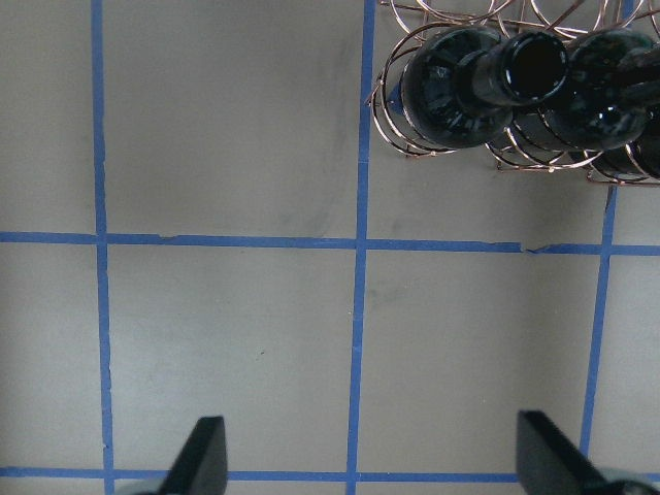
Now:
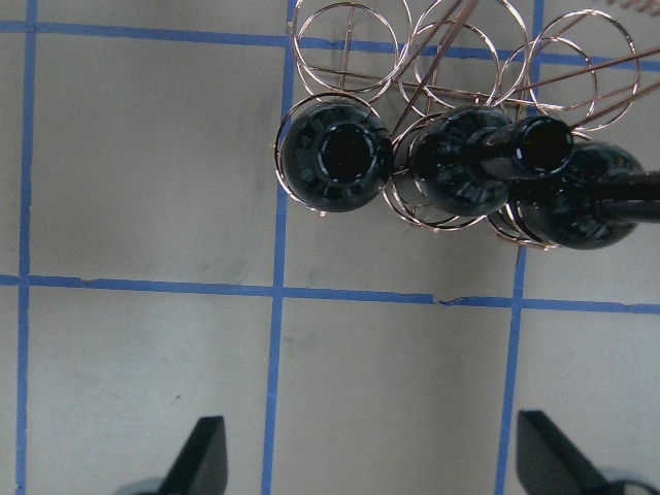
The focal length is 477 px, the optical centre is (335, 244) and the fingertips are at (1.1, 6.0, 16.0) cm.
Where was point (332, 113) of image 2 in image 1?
[458, 41]
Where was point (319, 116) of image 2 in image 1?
[442, 46]
